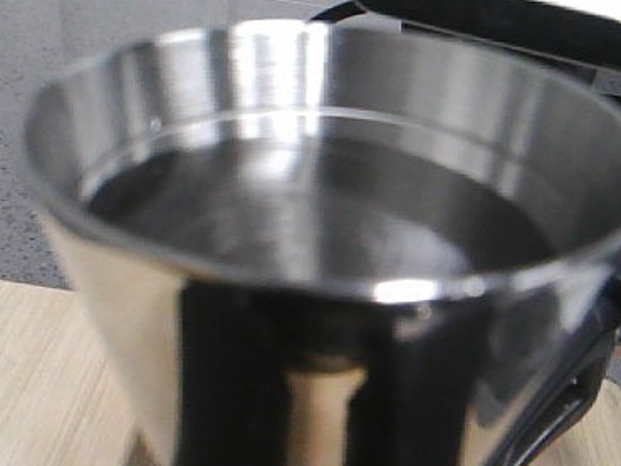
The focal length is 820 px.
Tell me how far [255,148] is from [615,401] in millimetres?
222

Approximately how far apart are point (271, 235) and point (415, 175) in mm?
22

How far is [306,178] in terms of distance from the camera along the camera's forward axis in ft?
0.373

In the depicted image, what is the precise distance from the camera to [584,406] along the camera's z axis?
0.237 m

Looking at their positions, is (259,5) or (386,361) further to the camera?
(259,5)

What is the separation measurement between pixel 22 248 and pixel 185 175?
0.853 feet

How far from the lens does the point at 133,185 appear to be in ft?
0.332

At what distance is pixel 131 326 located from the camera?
5.8 cm

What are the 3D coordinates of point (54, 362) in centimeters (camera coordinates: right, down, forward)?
(-8.3, 4.2, 26.8)

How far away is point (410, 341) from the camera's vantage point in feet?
0.166

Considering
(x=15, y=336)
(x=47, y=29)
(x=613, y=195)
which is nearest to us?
(x=613, y=195)

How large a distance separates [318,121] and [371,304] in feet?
0.224

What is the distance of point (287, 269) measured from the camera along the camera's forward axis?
0.097m

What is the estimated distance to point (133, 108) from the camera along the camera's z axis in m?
0.100

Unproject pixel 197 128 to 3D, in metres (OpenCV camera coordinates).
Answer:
(-0.015, -0.014, 0.109)

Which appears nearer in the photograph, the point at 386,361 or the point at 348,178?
the point at 386,361

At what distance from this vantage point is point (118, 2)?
2.059 ft

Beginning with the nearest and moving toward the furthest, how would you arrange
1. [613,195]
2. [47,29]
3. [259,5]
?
[613,195], [47,29], [259,5]

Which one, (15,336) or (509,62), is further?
(15,336)

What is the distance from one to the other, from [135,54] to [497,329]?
62 millimetres

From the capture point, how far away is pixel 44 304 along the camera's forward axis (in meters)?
0.291

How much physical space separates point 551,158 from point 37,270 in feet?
0.897

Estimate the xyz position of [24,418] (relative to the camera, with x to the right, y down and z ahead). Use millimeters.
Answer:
(-85, 55, 247)
